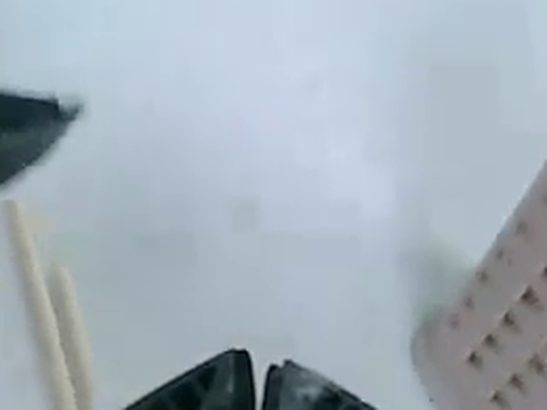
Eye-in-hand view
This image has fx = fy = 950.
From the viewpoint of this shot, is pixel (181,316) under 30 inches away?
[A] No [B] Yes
B

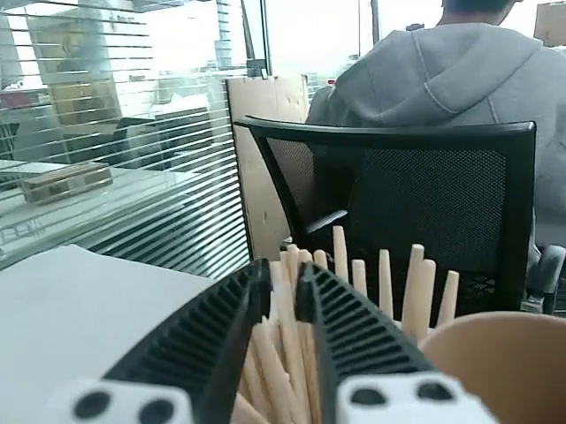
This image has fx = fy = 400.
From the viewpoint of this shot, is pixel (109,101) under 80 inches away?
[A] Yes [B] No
A

